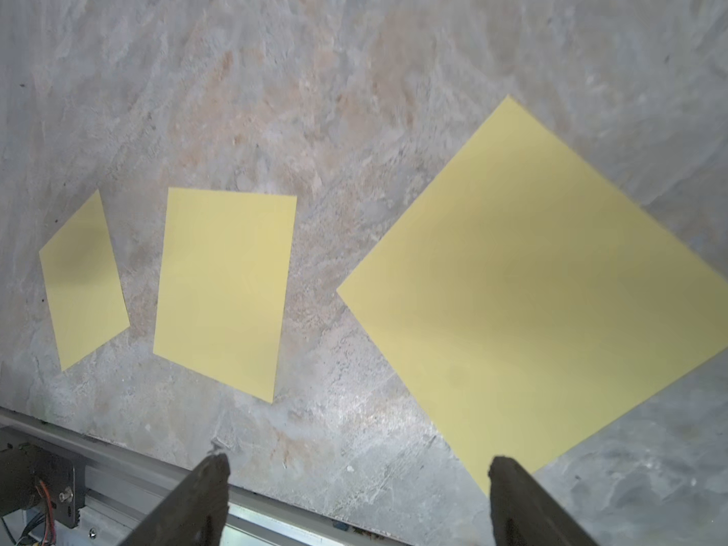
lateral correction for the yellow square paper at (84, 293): left
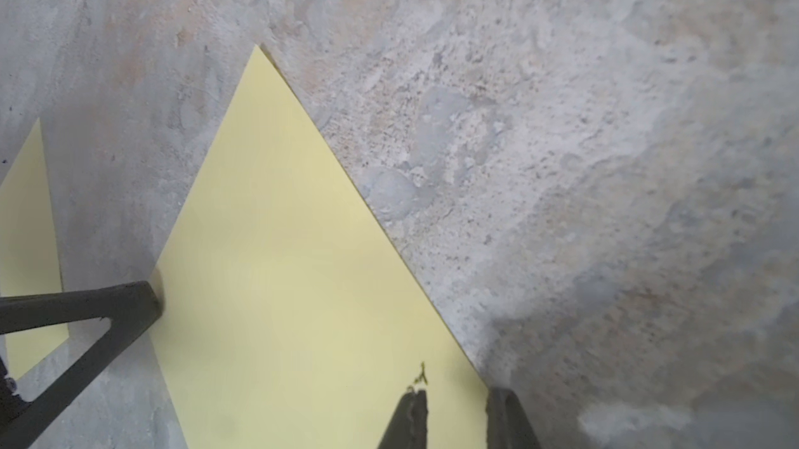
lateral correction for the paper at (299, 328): left
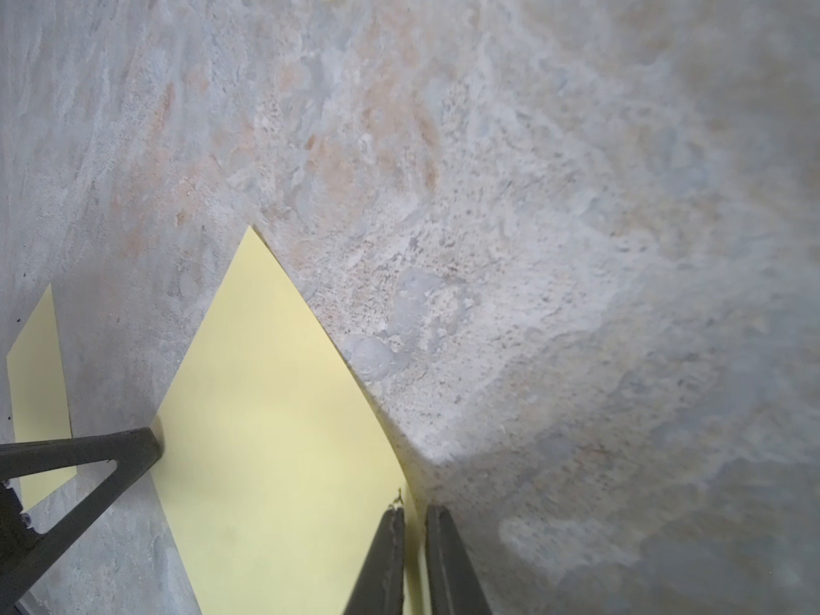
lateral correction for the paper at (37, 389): left
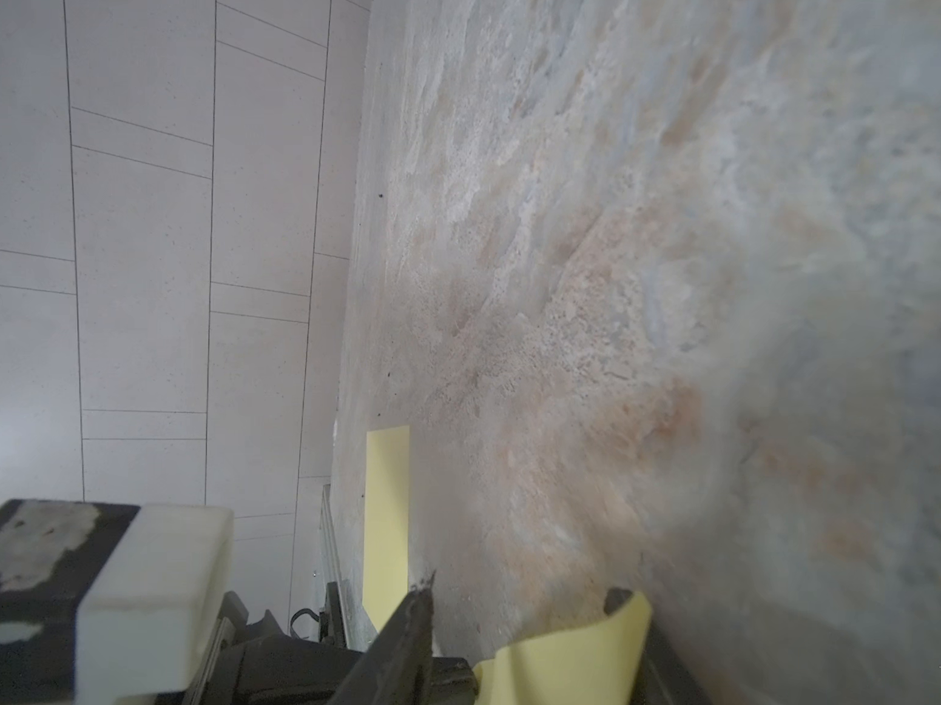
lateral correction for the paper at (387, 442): left
